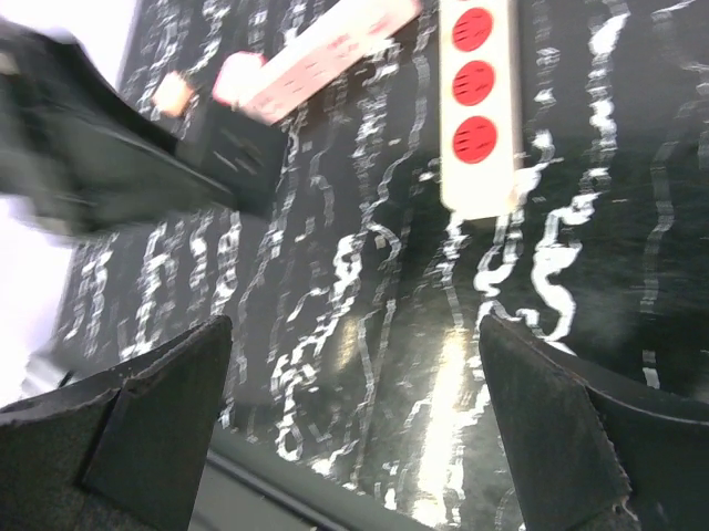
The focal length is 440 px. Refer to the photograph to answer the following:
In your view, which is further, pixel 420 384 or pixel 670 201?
pixel 420 384

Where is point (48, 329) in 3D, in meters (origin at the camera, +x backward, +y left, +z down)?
(-0.726, 0.526, 0.100)

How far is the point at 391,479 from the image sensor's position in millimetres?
324

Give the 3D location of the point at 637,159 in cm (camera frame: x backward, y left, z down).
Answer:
(-27.1, -17.6, -7.0)

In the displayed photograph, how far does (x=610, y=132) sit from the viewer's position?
28.3cm

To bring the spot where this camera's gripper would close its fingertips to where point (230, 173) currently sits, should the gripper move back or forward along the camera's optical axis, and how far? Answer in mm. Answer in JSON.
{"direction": "forward", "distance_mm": 100}

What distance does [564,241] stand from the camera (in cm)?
28.7

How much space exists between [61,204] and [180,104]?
1.350ft

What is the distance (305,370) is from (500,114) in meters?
0.261

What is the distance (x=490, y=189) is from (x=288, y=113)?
263 millimetres

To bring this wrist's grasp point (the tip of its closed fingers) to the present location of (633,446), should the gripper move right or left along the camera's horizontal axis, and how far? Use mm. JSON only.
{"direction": "right", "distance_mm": 44}

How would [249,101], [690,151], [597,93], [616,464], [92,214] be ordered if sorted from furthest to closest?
[249,101] > [597,93] > [690,151] > [92,214] > [616,464]

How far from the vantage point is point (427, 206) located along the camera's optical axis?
0.349m

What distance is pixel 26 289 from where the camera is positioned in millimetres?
697

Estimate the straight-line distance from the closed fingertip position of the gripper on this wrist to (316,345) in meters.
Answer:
0.244

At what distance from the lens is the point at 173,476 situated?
104 millimetres

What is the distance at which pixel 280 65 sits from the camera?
0.416 m

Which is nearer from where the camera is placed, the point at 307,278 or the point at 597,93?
the point at 597,93

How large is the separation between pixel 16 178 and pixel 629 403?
0.246 m

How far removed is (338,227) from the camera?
0.396 m

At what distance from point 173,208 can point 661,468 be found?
23.4 centimetres

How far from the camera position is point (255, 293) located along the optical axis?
1.446ft

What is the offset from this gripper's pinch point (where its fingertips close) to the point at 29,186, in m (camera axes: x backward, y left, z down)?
(-0.050, 0.151, -0.058)

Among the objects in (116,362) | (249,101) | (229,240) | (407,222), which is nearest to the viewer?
(407,222)

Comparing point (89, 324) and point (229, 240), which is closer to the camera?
point (229, 240)

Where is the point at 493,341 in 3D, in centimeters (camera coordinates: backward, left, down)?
(-13.3, -4.1, 2.2)

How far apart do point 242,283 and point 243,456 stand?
170 mm
